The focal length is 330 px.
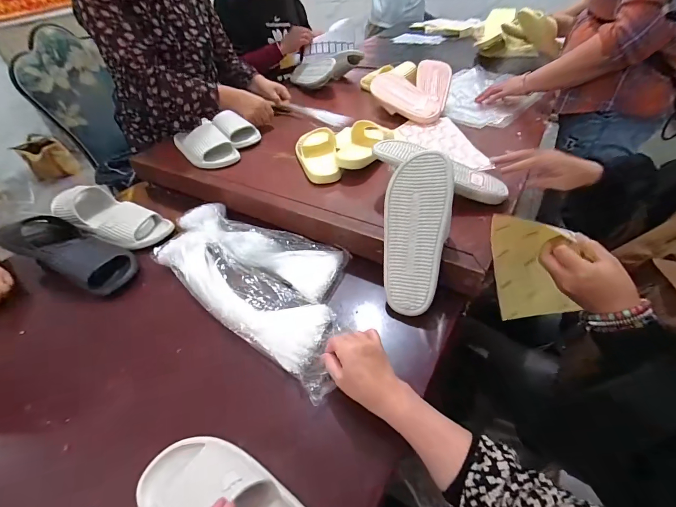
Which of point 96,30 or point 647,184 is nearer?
point 647,184

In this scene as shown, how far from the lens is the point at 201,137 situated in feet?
2.96

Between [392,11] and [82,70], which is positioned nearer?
[82,70]

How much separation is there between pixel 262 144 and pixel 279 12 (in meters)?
0.79

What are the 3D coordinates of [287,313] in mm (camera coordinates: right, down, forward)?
(-89, 106, 581)

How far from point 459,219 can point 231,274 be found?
45.8 cm

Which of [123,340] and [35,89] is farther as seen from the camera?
[35,89]

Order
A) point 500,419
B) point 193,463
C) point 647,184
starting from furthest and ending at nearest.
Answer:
point 500,419 → point 647,184 → point 193,463

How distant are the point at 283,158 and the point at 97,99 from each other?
1375 mm

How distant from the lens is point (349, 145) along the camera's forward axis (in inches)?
32.57

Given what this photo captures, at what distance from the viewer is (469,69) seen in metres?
1.22

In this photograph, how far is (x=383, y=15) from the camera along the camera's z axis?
7.575 ft

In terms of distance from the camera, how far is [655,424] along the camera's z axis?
428 millimetres

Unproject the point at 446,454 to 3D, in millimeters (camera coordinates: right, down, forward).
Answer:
(128, 236, 391)

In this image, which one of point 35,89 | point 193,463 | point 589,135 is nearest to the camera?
point 193,463

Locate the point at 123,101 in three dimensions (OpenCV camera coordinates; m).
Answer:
(-0.664, -0.473, 1.027)

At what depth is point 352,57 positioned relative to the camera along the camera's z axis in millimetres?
1283

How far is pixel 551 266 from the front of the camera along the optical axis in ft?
1.44

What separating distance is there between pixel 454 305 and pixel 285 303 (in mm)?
299

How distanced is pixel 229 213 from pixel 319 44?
0.86 metres

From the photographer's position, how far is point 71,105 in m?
1.56

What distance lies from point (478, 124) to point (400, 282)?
2.112 ft

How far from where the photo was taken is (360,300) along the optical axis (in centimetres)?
89.5
